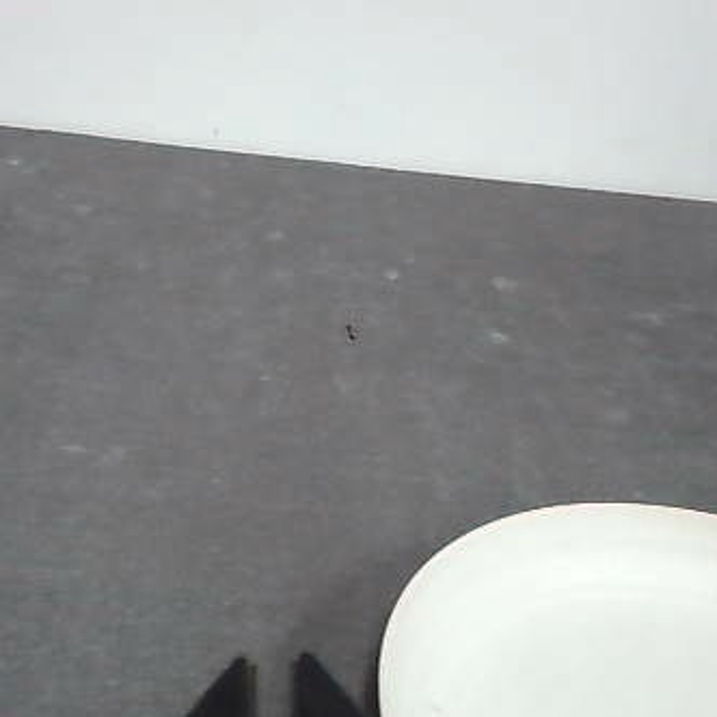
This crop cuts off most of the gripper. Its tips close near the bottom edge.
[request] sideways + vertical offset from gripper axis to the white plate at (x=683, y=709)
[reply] 0.120 m right / 0.103 m down.
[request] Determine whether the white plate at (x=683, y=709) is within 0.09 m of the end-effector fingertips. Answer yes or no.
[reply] No.
